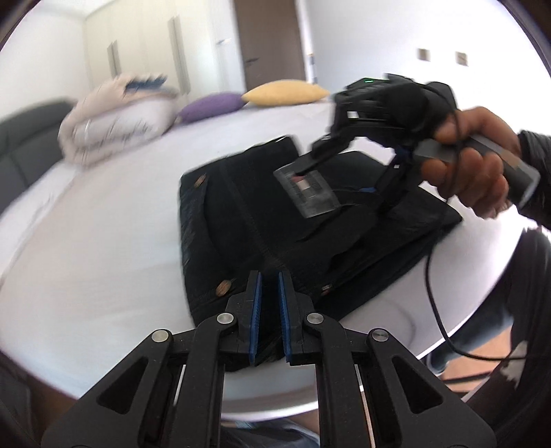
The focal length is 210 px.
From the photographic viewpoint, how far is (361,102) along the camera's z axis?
15.5 cm

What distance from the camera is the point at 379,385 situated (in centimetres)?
4.8

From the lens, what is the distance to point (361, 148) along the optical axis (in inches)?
22.13

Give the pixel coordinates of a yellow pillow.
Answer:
(285, 91)

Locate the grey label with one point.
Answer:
(306, 191)

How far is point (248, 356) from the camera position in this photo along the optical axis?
6.6 cm

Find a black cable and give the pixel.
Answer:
(433, 306)

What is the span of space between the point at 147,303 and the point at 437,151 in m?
0.388

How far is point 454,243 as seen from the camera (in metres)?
0.259

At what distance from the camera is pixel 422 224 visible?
241 mm

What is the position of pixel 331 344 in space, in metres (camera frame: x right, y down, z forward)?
(0.021, 0.042, 0.066)

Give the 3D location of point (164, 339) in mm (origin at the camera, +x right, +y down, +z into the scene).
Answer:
(-40, 42, 63)

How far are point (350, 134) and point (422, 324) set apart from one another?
0.220 m

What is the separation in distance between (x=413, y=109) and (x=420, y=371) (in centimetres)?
20.0

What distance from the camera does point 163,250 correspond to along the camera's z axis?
1.081ft

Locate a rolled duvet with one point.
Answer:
(117, 116)

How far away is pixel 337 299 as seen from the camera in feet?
0.673

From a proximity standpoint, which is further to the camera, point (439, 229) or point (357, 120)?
point (439, 229)

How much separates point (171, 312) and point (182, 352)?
20.9 cm

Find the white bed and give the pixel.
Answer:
[103, 223]

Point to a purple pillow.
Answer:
(209,105)

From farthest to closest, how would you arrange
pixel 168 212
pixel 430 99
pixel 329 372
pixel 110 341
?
pixel 168 212, pixel 110 341, pixel 430 99, pixel 329 372

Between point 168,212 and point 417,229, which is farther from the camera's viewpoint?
point 168,212
